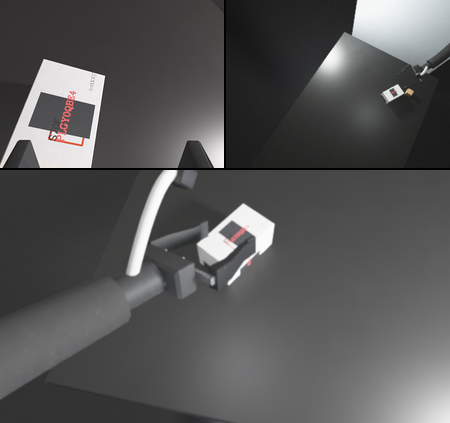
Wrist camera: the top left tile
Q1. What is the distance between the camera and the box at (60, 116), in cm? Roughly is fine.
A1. Approximately 19cm

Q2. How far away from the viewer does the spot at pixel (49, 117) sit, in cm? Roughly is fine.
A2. Approximately 19cm

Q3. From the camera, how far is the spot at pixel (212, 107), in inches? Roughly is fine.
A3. Approximately 14in

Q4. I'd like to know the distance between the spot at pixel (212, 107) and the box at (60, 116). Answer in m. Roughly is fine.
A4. Approximately 0.28m

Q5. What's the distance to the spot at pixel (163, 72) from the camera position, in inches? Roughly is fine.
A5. Approximately 14in

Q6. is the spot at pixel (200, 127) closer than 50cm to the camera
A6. Yes

